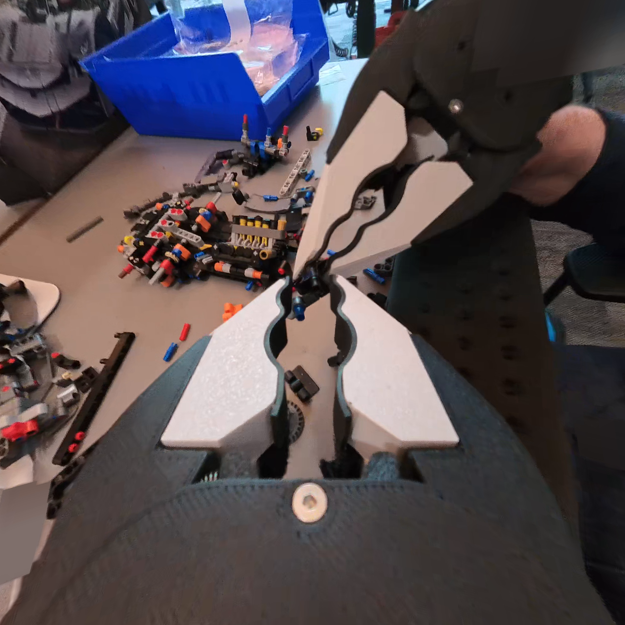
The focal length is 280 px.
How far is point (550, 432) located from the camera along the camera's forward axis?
0.478 ft

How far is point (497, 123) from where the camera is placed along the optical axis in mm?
127

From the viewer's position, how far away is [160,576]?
42 mm

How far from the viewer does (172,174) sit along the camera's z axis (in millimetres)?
388

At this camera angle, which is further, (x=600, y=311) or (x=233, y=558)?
(x=600, y=311)

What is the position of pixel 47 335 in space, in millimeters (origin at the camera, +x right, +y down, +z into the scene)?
(-255, 22, 268)

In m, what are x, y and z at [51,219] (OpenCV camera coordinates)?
(-0.355, -0.127, 0.378)

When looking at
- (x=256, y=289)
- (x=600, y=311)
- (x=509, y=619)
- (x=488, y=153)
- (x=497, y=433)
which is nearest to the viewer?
(x=509, y=619)

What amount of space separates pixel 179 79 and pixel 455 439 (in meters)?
0.476

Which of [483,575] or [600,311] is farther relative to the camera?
[600,311]

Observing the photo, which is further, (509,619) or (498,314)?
(498,314)

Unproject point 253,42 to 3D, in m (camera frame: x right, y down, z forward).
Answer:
(-0.091, -0.410, 0.418)

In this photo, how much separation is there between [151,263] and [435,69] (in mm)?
265

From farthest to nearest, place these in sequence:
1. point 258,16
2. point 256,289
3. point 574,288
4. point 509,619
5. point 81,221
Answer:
point 258,16
point 81,221
point 574,288
point 256,289
point 509,619

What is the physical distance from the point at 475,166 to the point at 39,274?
1.427 feet

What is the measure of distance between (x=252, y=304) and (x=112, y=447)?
0.202ft

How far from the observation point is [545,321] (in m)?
0.177

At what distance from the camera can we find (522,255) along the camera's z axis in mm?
203

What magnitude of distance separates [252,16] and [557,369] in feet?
2.044

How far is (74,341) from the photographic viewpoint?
0.258 meters

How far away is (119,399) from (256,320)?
0.617 ft

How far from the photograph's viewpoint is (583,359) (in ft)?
0.900

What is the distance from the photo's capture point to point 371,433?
2.62 inches
